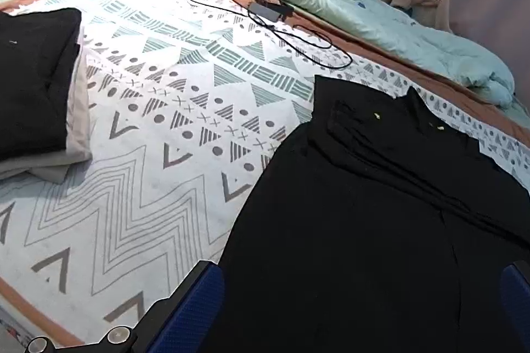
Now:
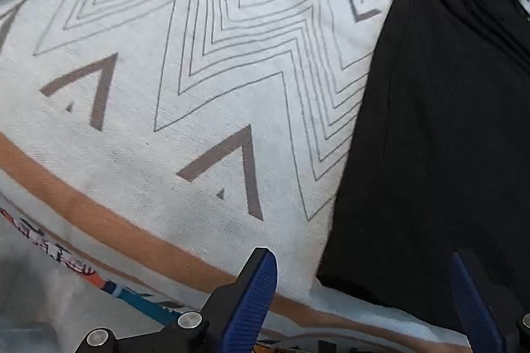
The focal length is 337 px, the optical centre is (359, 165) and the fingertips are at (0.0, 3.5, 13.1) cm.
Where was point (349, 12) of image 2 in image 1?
[222, 194]
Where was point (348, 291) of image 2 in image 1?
out of view
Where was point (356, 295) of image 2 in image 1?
out of view
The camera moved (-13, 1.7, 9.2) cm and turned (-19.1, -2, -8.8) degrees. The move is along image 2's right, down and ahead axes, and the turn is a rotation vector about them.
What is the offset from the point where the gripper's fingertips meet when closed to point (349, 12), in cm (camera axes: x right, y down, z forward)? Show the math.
Same point in image 1: (222, 194)
Lens distortion: too large to triangulate
Estimated depth ≈ 26.0 cm
Right of the camera ≈ -0.8 cm
Down from the camera ≈ -12.7 cm
From the fingertips = (right, down, depth) - fingertips = (-0.8, -12.7, 26.0) - (0.0, 3.5, 13.1) = (-0.8, -16.2, 12.9) cm
Would closing now pinch that exact spot? no
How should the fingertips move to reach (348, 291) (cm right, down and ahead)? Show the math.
Same point in image 1: out of view, so can't triangulate
Estimated depth ≈ 14.4 cm
Right of the camera ≈ -0.5 cm
Down from the camera ≈ 5.7 cm
From the fingertips = (right, down, depth) - fingertips = (-0.5, 5.7, 14.4) - (0.0, 3.5, 13.1) = (-0.5, 2.2, 1.3) cm
Would closing now pinch that exact spot? no
